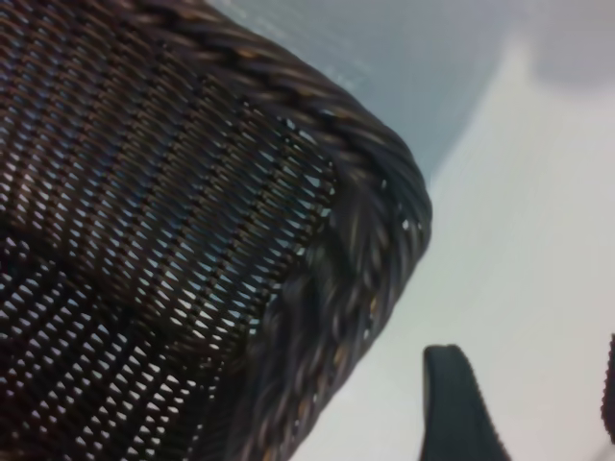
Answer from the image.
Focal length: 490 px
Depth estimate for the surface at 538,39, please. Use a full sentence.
The surface at 538,39 has a depth from the camera of 27.5 centimeters.
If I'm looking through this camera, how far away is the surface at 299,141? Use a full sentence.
From the lens, the surface at 299,141 is about 28.9 centimeters away.
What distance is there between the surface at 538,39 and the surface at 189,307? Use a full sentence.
The direct distance between the surface at 538,39 and the surface at 189,307 works out to 25.3 centimeters.
